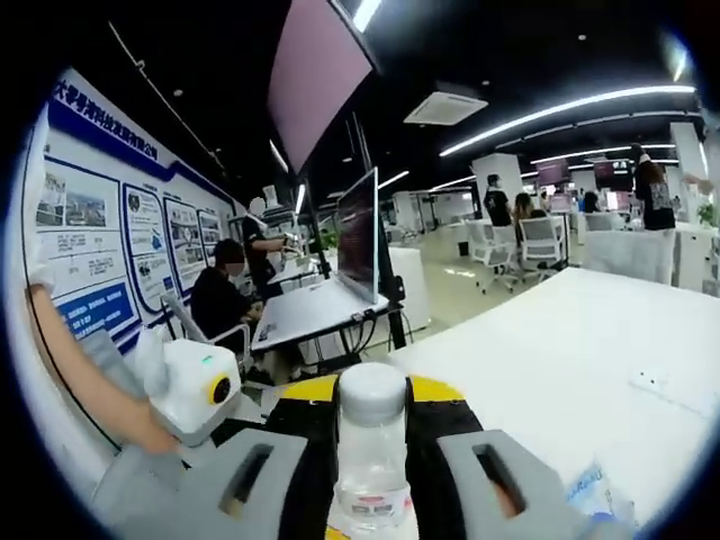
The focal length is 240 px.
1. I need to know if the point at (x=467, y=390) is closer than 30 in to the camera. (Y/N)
Y
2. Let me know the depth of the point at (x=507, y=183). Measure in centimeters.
Somewhere near 465.2 cm.
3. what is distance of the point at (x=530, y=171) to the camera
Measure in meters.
That's 4.547 m.
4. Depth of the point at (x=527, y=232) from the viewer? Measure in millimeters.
It's about 2325 mm away.
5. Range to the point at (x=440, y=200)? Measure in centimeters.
Looks like 499.5 cm.
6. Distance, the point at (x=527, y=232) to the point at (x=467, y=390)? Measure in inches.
Somewhere around 105.4 in.
